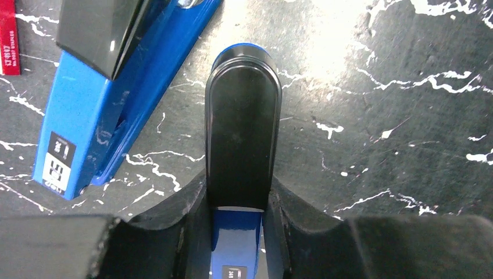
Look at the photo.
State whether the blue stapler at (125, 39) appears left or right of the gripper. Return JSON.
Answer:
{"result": "left"}
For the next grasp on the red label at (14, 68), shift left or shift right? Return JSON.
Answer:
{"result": "left"}
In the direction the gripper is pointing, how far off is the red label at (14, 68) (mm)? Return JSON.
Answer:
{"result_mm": 43}
